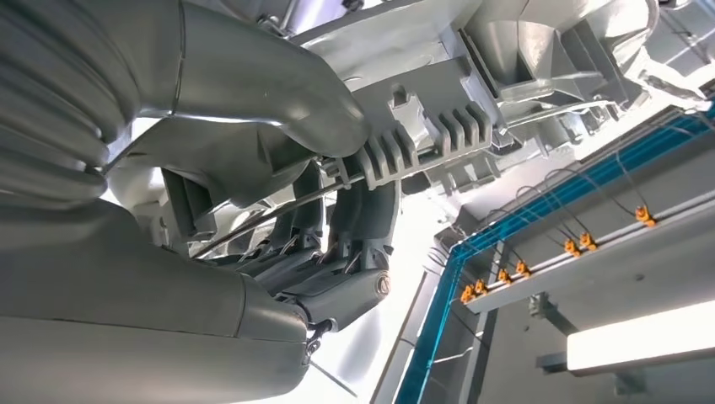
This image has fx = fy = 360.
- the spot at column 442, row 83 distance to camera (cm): 12.8
